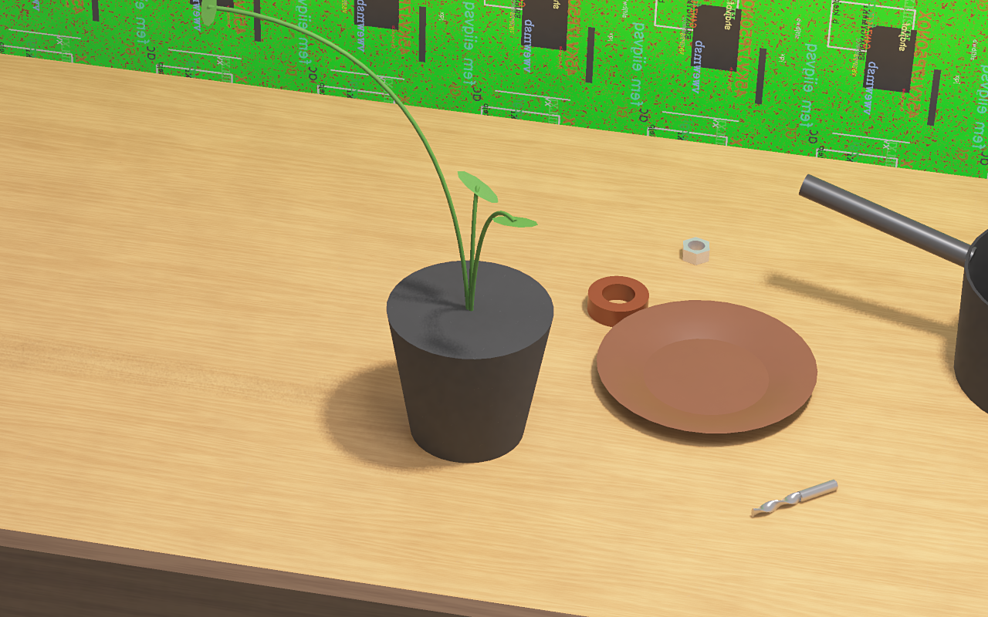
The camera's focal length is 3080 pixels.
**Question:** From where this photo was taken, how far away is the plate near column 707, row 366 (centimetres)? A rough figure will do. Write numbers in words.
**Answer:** Two hundred eighty-eight centimetres.

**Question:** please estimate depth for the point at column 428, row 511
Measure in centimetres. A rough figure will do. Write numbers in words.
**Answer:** Two hundred seventy-one centimetres.

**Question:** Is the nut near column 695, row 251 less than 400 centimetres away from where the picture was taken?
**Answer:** Yes.

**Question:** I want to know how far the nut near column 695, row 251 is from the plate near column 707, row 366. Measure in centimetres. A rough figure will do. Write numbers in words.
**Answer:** Eighteen centimetres.

